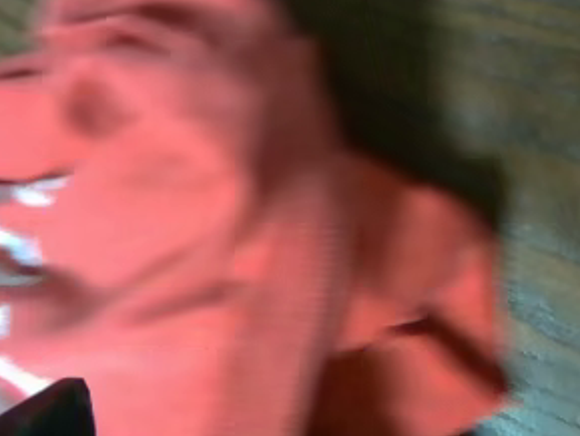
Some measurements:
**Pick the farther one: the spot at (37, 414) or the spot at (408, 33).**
the spot at (408, 33)

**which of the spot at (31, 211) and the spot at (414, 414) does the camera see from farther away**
the spot at (31, 211)

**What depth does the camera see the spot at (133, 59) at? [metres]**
approx. 0.169 meters

